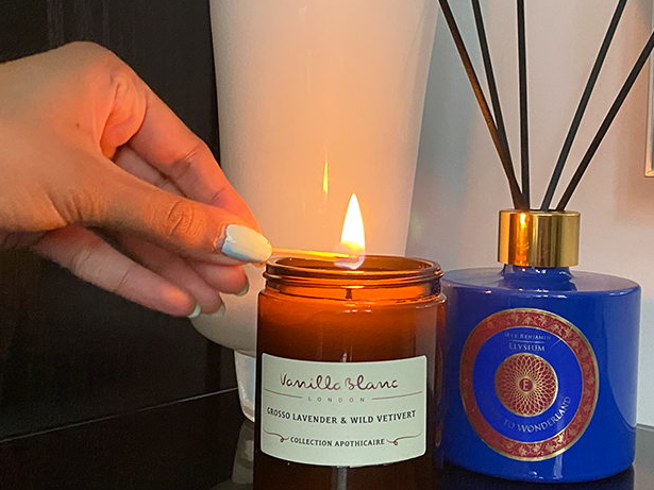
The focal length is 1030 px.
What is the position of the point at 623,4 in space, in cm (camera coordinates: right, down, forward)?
(17, -14, 57)

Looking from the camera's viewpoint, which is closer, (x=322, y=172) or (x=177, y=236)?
(x=177, y=236)

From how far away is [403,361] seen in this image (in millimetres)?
481

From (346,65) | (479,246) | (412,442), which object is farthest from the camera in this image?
(479,246)

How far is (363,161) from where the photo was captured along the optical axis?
0.65 meters

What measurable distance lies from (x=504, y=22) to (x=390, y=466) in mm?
370

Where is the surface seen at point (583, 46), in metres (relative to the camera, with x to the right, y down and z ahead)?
(0.17, -0.13, 0.68)

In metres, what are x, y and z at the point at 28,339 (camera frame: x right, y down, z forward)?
(-0.19, 0.06, 0.67)

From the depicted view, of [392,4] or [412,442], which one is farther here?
[392,4]

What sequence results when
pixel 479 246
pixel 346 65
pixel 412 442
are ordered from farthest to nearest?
pixel 479 246 → pixel 346 65 → pixel 412 442

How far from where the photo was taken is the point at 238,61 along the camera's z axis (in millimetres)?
651

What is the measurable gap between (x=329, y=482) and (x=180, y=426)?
24cm

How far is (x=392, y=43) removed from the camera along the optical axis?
645 millimetres

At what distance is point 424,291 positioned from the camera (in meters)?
0.50

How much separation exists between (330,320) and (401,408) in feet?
0.18

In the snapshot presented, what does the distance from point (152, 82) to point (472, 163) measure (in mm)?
234

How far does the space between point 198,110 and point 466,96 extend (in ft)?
0.64

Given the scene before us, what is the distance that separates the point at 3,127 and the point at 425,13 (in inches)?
11.3

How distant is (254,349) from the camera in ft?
2.15

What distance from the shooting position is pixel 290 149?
644mm

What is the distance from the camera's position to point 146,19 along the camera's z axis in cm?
71

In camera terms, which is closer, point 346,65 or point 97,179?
point 97,179

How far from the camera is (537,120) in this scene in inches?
27.8
